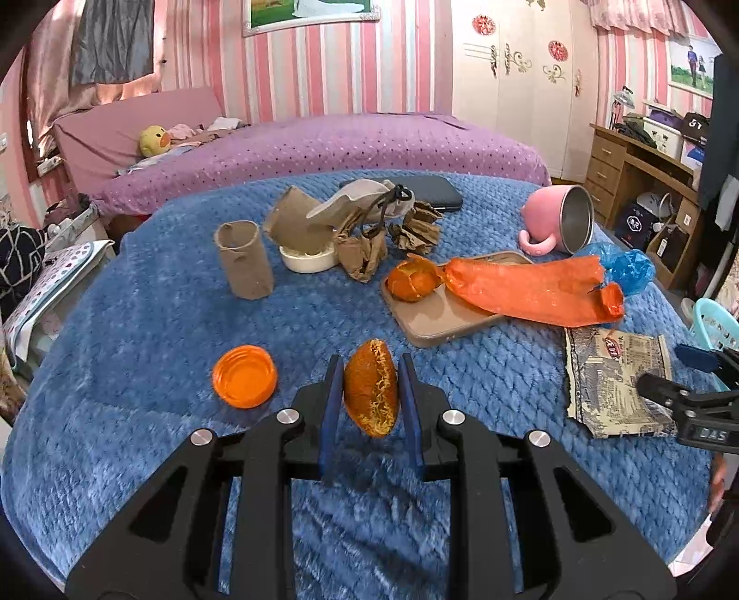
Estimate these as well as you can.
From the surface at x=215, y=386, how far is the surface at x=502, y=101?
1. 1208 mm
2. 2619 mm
2
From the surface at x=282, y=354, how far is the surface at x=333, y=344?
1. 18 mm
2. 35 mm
2
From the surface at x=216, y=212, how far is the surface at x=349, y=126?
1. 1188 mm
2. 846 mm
1
